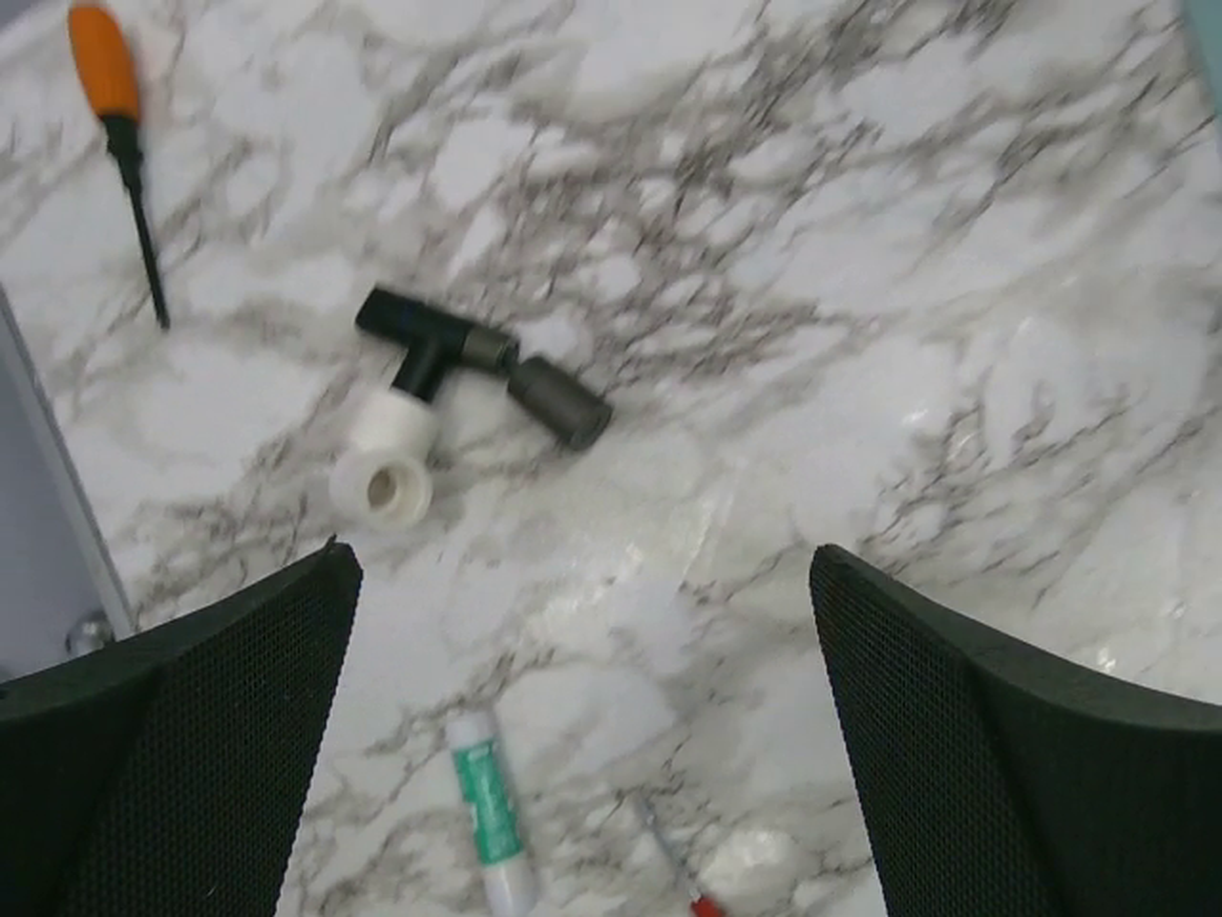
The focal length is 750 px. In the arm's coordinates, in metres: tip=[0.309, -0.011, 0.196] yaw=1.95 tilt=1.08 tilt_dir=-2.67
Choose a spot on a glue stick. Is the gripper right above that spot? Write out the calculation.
Glue stick: pixel (472, 740)
Where the gripper would land: (678, 590)
Offset right in the picture ≈ -0.092 m
Offset up in the picture ≈ -0.063 m
Picture right, in the arm's axes = (cos(yaw), sin(yaw)) = (cos(1.95), sin(1.95)) = (-0.370, 0.929)
Picture up, in the arm's axes = (-sin(yaw), cos(yaw)) = (-0.929, -0.370)
Move = offset right · picture right + offset up · picture up = -0.092 · (-0.370, 0.929) + (-0.063) · (-0.929, -0.370) = (0.093, -0.062) m
New position = tip + move = (0.309, -0.011) + (0.093, -0.062) = (0.402, -0.073) m
Distance to move = √(0.093² + (-0.062)²) = 0.112 m
Lined up (within 0.02 m)? 0.112 ≥ 0.02, so no
